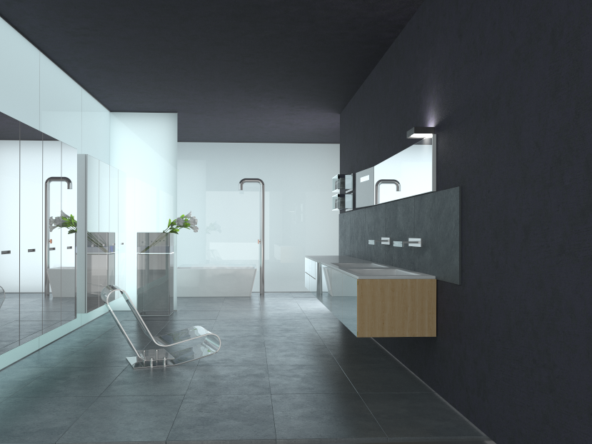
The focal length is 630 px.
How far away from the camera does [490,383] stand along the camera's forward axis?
4511 mm

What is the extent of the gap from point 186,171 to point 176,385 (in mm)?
10311

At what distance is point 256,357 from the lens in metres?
7.45

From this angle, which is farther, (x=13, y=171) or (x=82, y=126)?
(x=82, y=126)

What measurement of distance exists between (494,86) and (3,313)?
464 cm

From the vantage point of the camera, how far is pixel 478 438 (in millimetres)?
4594

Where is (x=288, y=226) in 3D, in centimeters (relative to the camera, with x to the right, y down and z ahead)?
(-20, 12, 1603)

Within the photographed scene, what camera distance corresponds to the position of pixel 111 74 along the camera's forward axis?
9.24 meters

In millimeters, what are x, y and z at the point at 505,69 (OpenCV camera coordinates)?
(1412, -1028, 4312)

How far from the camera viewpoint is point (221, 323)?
10.4 meters

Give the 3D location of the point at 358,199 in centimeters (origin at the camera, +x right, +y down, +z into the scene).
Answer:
(93, -33, 946)

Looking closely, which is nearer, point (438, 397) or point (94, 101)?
point (438, 397)

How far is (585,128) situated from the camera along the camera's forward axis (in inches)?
129

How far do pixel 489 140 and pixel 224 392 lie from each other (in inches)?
127

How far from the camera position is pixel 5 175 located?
5840 millimetres

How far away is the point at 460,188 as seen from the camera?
5.18 meters

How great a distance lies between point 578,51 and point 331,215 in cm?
1280

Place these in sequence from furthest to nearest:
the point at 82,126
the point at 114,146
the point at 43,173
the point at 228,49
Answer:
1. the point at 114,146
2. the point at 82,126
3. the point at 228,49
4. the point at 43,173

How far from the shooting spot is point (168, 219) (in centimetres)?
1202

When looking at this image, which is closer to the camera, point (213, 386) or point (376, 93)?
point (213, 386)

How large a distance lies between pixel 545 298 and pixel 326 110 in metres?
8.62

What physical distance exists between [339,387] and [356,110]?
5.51 m

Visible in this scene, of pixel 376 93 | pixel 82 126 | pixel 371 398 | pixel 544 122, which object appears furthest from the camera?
pixel 82 126
